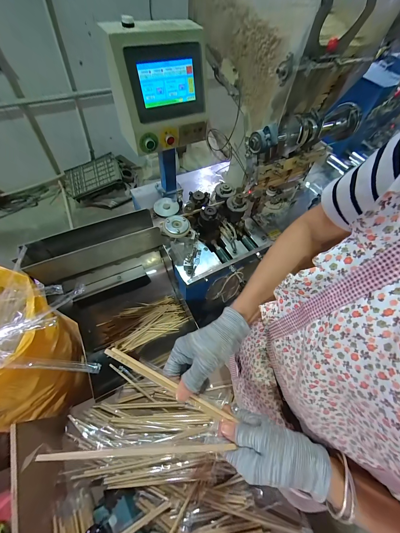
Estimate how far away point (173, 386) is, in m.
0.276
